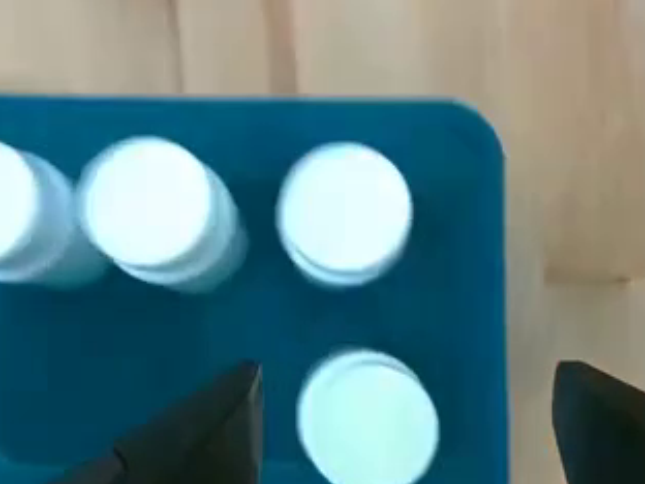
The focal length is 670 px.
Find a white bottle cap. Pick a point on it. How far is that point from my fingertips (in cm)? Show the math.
Where the fingertips would meet: at (412, 390), depth ≈ 11.0 cm
White bottle cap: at (366, 420), depth ≈ 17.9 cm
Ahead = object depth - fingertip depth = 17.9 - 11.0 = 6.9 cm
Right of the fingertips ≈ -0.6 cm
Down from the fingertips ≈ 2.0 cm
Total distance = √(ahead² + right² + down²) = √(6.9² + (-0.6)² + 2.0²) = 7.2 cm
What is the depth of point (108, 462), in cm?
7.1
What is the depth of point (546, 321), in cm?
25.8
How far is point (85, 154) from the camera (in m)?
0.20
